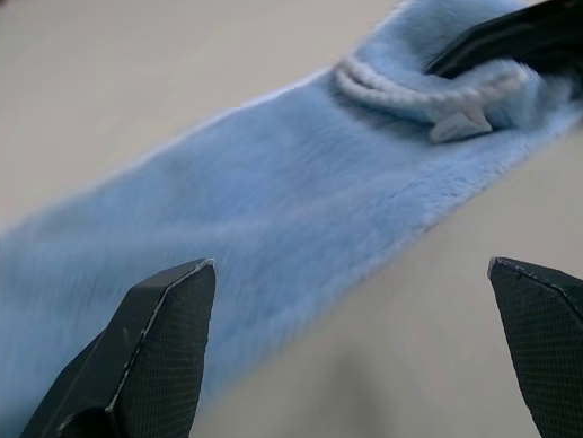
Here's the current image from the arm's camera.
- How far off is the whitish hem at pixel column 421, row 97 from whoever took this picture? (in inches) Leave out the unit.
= 8.3
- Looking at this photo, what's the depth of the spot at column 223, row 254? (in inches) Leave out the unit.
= 6.2
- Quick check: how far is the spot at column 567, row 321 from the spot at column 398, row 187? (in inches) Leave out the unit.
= 4.6
